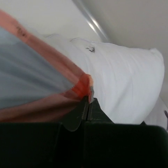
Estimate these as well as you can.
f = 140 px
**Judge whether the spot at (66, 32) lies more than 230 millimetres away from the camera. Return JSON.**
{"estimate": true}

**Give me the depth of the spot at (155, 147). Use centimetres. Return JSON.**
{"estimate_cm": 2.9}

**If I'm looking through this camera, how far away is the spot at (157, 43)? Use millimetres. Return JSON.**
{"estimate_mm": 518}

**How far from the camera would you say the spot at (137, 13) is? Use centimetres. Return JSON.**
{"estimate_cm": 48.3}

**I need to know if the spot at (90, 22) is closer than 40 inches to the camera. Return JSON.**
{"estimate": true}

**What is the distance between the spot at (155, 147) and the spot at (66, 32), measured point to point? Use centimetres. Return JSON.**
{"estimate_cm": 49.5}

